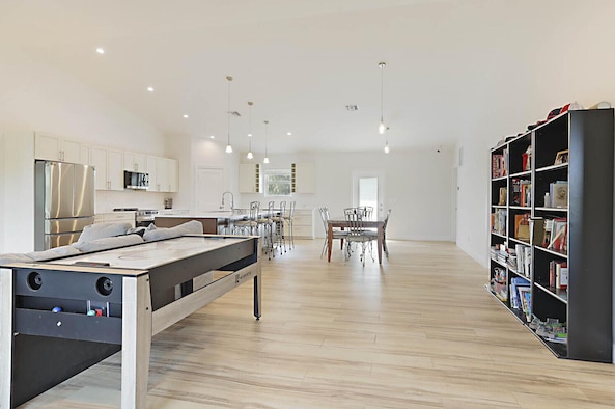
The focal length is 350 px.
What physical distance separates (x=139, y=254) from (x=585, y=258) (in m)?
3.00

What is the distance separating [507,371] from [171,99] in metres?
6.72

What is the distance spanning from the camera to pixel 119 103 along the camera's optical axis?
715 centimetres

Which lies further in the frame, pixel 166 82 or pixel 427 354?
pixel 166 82

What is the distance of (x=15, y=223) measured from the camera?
17.4ft

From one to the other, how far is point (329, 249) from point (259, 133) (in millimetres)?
3734

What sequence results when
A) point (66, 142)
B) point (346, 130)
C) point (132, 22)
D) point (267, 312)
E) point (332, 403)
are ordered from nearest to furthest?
point (332, 403) < point (267, 312) < point (132, 22) < point (66, 142) < point (346, 130)

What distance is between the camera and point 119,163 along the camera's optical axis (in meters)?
7.06

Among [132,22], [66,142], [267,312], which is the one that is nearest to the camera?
[267,312]

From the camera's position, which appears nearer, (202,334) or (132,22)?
(202,334)

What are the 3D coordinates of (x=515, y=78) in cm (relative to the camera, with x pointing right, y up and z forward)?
(251, 152, 418)

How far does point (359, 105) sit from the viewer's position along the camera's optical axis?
6493 mm

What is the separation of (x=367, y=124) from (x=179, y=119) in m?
4.10

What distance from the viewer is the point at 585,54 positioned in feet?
8.85

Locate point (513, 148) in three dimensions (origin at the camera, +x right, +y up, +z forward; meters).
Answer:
(2.12, 0.57, 3.57)

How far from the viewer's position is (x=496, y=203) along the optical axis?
4.14 meters

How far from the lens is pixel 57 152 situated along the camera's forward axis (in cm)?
574

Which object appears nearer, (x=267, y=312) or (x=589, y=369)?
(x=589, y=369)

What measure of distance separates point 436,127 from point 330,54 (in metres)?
3.61

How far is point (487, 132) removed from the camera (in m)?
5.43

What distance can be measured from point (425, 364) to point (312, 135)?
679 cm

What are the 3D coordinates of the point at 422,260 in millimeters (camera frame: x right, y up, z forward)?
(2085, -1004, 6306)

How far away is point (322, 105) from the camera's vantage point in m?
6.62
